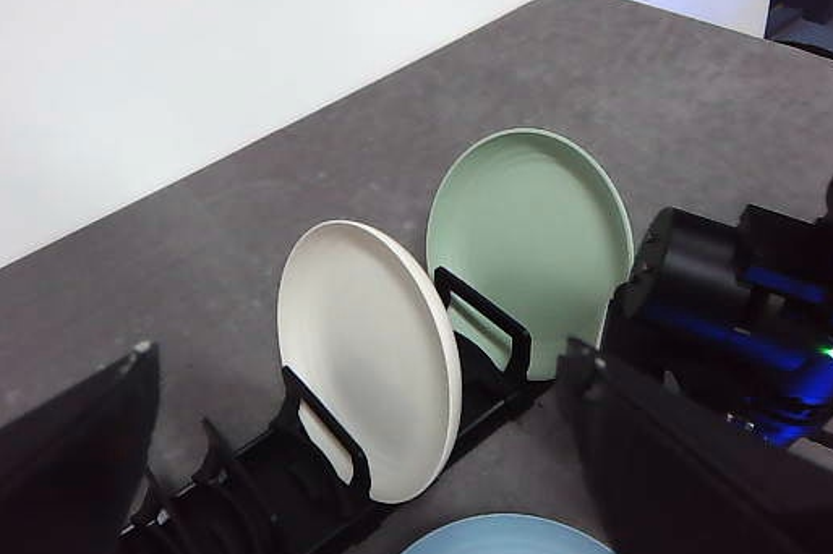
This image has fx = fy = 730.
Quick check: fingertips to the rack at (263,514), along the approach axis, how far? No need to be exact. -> Close to 30 centimetres.
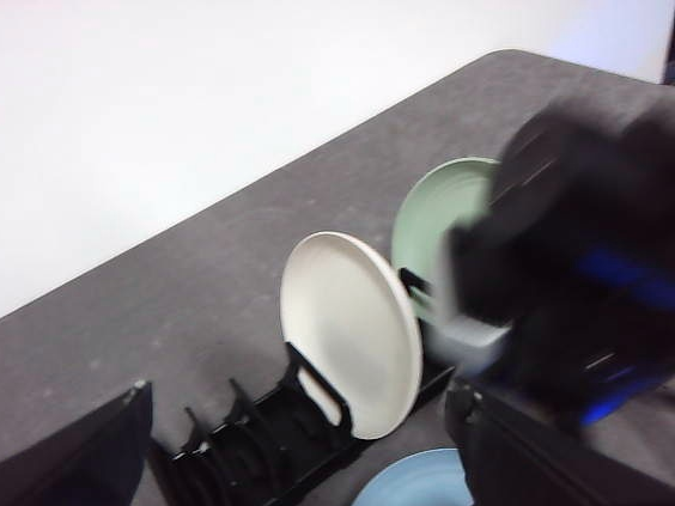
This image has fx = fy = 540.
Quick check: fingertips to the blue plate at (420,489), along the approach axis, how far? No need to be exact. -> Close to 28 centimetres.
